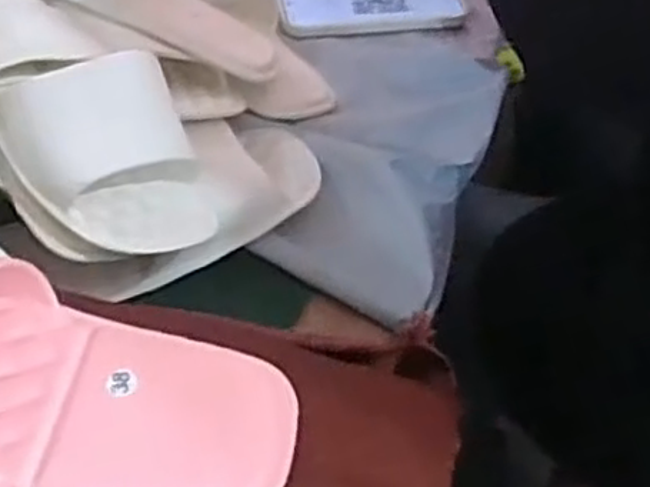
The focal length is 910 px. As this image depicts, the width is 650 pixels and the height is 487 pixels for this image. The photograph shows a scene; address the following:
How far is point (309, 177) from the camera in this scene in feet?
2.022

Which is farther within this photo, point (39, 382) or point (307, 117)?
point (307, 117)

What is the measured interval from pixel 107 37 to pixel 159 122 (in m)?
0.114

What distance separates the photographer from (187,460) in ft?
1.179

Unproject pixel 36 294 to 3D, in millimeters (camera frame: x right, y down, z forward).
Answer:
(-122, 22, 387)

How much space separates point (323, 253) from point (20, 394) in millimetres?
259

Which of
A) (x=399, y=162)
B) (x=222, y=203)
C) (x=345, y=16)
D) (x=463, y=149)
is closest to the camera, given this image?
(x=222, y=203)

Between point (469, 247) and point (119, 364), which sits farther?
point (469, 247)

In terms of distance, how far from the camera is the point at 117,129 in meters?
0.508

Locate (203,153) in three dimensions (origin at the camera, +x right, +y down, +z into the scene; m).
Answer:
(-0.079, -0.059, 0.591)

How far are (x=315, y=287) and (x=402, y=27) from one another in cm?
31.6

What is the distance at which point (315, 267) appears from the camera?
1.907 feet

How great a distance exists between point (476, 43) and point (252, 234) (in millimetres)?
333

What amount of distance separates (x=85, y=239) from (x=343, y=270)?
169 millimetres

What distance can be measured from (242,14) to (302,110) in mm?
131

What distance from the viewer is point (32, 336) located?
0.379 m

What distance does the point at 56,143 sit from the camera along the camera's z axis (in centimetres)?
49.5

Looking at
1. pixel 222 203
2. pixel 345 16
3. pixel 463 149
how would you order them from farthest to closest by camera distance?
pixel 345 16 > pixel 463 149 > pixel 222 203

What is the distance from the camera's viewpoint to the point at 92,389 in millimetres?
370

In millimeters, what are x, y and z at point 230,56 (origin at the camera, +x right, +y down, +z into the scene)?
(-69, -136, 657)

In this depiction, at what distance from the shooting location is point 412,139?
691mm

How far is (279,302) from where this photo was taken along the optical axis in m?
0.567

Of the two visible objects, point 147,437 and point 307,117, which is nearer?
point 147,437
